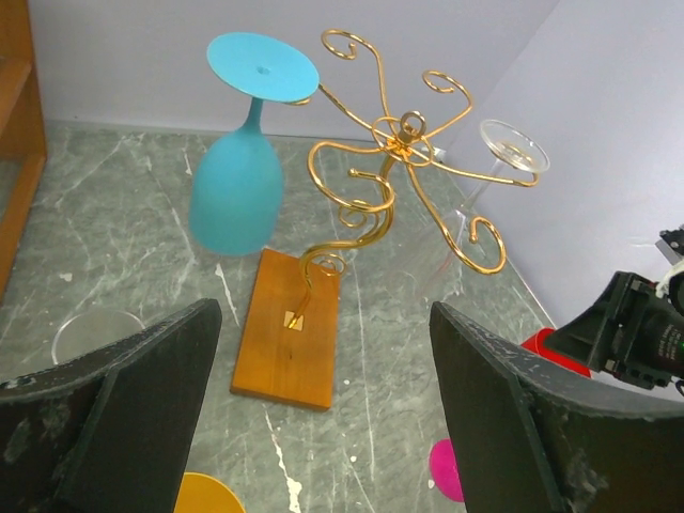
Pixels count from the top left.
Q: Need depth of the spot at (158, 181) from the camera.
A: 62.5cm
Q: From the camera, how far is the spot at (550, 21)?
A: 81.6cm
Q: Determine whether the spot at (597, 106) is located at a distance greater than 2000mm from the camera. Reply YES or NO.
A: NO
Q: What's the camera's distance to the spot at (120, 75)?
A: 61.4cm
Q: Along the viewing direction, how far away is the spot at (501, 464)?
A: 8.7cm
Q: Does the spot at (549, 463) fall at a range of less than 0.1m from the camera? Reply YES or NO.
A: YES
